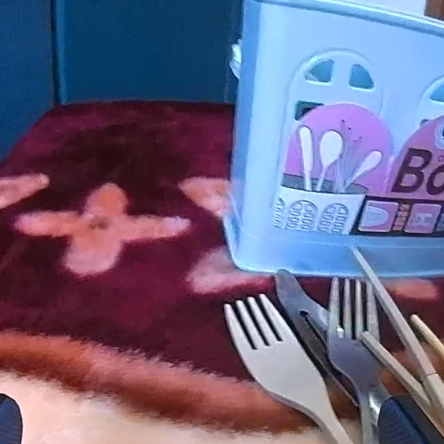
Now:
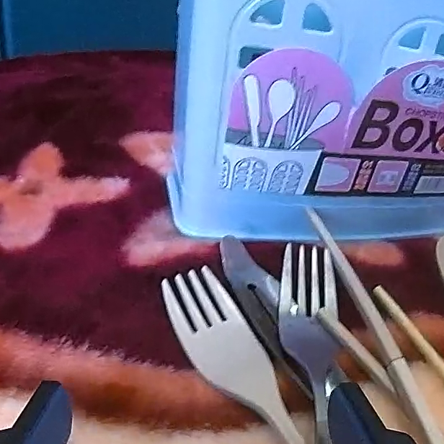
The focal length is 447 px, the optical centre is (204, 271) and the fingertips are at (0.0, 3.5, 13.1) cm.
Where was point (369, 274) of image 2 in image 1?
[407, 304]
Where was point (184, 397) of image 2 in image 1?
[245, 403]
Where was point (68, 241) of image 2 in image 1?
[135, 271]
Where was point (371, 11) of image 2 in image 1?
[407, 69]
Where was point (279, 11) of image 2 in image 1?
[329, 70]
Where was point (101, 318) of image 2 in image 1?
[171, 335]
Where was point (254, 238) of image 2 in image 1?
[304, 274]
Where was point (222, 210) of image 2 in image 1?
[276, 248]
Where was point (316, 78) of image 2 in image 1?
[360, 130]
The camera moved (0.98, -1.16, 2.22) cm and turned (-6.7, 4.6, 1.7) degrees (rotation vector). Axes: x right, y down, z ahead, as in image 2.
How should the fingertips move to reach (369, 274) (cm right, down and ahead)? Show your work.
Same point in image 1: (407, 304)
Lens distortion: too large to triangulate
Estimated depth ≈ 19.6 cm
Right of the camera ≈ 7.6 cm
Down from the camera ≈ 0.2 cm
From the fingertips = (right, down, depth) − fingertips = (7.6, 0.2, 19.6) − (0.0, 3.5, 13.1) = (7.6, -3.3, 6.5) cm
Would closing now pinch that exact spot? no
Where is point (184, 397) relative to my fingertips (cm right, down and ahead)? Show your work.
Same point in image 1: (245, 403)
Lens distortion: small
Corrected for the turn = (245, 403) rotated by (6.7, -4.6, -1.7) degrees = (211, 347)
Parallax in y = 347 − 397 = -50 px
Pixels from centre = 347 − 271 = 76 px
Depth = (focal length × move down − pixels from centre × move ahead) ÷ parallax = (447 × (-1.16) − 76 × 2.22) ÷ (-50) = (-518.52 − 168.72) ÷ (-50) = -687.24 ÷ (-50) = 13.7 cm
Right of the camera = (x − centre x) × depth ÷ focal length = (184 − 204) × 13.7 ÷ 447 = -0.6 cm
Down from the camera = (y − centre y) × depth ÷ focal length = (397 − 271) × 13.7 ÷ 447 = 3.9 cm
From the fingertips = (right, down, depth) − fingertips = (-0.6, 3.9, 13.7) − (0.0, 3.5, 13.1) = (-0.6, 0.4, 0.6) cm
Would closing now pinch that exact spot? maybe
